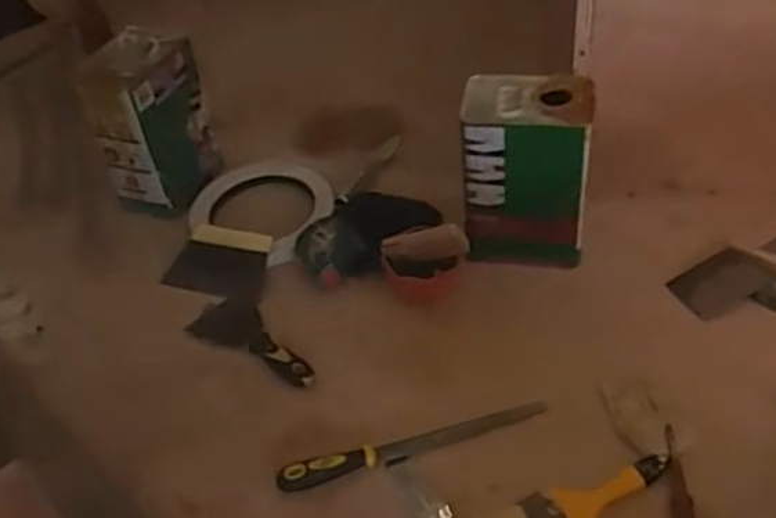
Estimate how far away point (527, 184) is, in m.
0.977
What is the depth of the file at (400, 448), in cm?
88.6
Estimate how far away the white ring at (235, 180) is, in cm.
117.8
